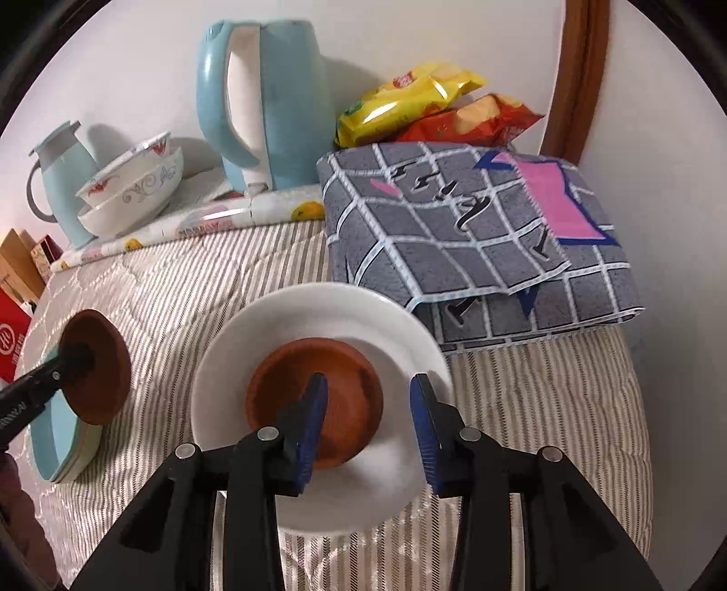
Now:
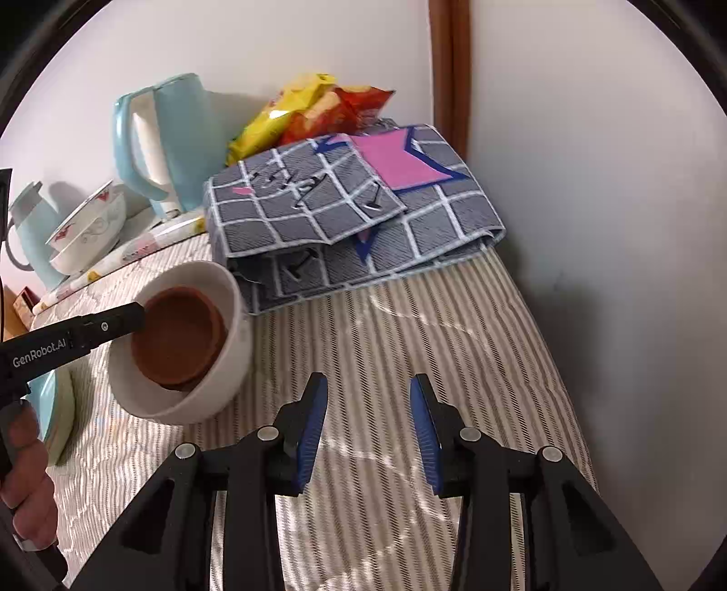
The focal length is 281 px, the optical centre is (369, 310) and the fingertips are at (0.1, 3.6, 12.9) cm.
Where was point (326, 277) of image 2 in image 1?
[489, 328]
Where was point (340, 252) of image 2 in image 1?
[503, 301]
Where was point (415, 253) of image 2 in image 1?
[574, 318]
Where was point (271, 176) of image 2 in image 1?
[421, 179]
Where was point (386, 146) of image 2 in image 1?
[548, 184]
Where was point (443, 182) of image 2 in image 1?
[599, 244]
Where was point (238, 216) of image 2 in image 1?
[403, 229]
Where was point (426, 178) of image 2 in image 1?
[585, 234]
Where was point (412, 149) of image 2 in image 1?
[570, 196]
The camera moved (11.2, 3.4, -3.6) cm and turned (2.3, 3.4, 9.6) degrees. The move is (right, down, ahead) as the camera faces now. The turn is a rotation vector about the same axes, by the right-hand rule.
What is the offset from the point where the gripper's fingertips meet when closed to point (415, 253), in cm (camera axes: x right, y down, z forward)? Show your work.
In image 1: (574, 318)
Lens distortion: too large to triangulate
Estimated depth ≈ 22.5 cm
Right of the camera = (x − centre x) × depth / focal length = (415 − 369) × 22.5 / 281 = 3.7 cm
Down from the camera = (y − centre y) × depth / focal length = (253 − 310) × 22.5 / 281 = -4.6 cm
From the fingertips = (right, down, depth) − fingertips = (3.7, -4.6, 22.5) − (0.1, 3.6, 12.9) = (3.6, -8.2, 9.6) cm
Between the fingers? no
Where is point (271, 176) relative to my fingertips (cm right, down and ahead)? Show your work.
In image 1: (421, 179)
Lens distortion: too large to triangulate
Estimated depth ≈ 24.8 cm
Right of the camera ≈ -9.9 cm
Down from the camera ≈ -13.5 cm
From the fingertips = (right, down, depth) − fingertips = (-9.9, -13.5, 24.8) − (0.1, 3.6, 12.9) = (-10.0, -17.1, 11.9) cm
Between the fingers? no
